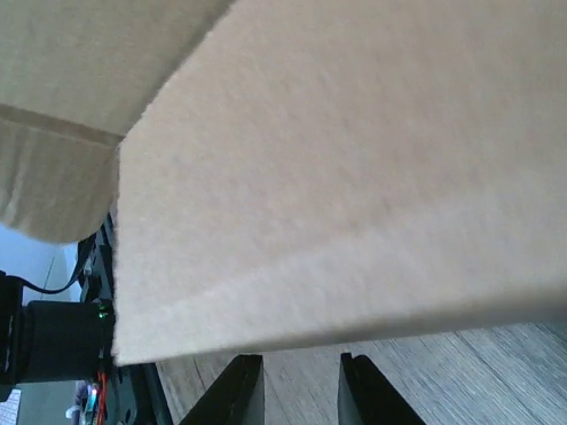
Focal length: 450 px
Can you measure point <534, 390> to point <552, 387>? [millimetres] 5 millimetres
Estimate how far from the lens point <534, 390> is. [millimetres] 114 millimetres
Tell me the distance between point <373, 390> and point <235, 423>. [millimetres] 24 millimetres
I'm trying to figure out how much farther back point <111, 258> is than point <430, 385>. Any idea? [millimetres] 276 millimetres
